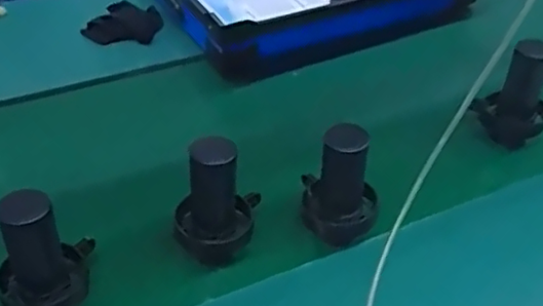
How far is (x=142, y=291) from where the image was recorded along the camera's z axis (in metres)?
0.732

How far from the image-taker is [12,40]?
1255 millimetres

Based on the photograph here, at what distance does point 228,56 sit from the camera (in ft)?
3.513

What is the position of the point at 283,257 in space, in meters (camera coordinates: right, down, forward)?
(0.016, 0.136, 0.781)

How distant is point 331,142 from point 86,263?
33.0cm

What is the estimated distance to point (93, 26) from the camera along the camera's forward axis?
116.7 cm

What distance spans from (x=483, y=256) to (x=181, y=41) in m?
0.661

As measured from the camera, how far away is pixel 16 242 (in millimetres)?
605

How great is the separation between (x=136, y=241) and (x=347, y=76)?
51.8 cm

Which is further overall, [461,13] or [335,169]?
[461,13]

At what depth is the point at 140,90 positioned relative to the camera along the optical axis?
1121 mm

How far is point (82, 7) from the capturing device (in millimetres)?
1321

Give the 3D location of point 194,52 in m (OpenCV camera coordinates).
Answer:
(-0.143, -0.186, 1.126)

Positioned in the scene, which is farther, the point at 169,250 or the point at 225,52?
the point at 225,52

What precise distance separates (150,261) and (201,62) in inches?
18.22

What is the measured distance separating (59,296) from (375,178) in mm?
538

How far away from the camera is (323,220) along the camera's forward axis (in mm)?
786

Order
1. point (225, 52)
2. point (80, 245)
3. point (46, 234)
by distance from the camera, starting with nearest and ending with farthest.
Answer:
point (46, 234)
point (80, 245)
point (225, 52)

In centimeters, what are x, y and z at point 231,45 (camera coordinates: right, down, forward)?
(-7.0, -18.6, 105.6)

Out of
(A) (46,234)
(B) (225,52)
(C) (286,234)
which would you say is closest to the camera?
(A) (46,234)

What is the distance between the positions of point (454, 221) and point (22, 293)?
21.89 inches

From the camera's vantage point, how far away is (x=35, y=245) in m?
0.615

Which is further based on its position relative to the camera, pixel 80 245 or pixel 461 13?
pixel 461 13
